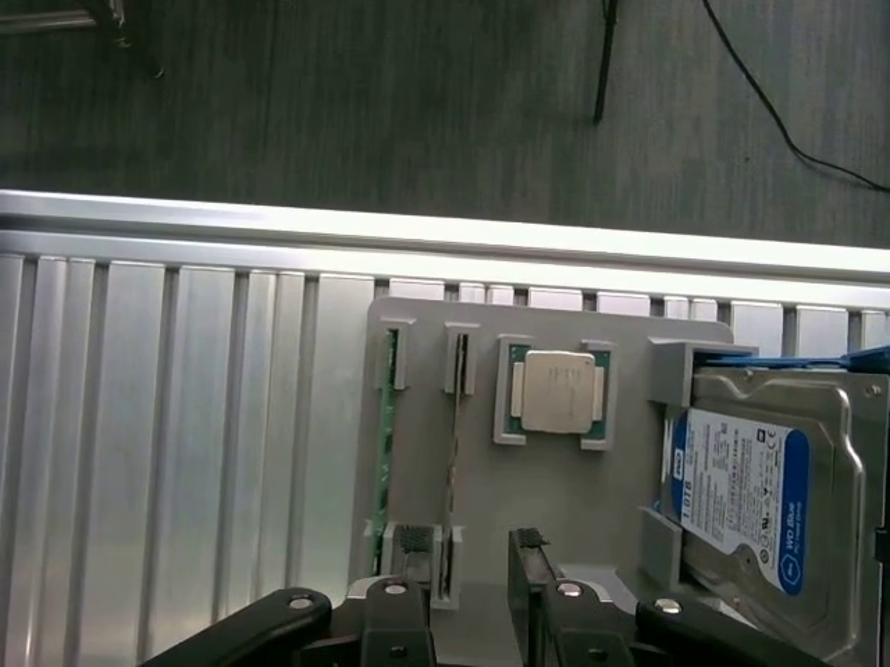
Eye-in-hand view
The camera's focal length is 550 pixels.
Question: What's the actual width across the square silver processor chip @ (558, 378) (mm)? Just the number.
Answer: 40

Question: Between the square silver processor chip @ (558, 378) and the hard drive @ (773, 478), what's the distance (mm)? Just the number.
Answer: 112

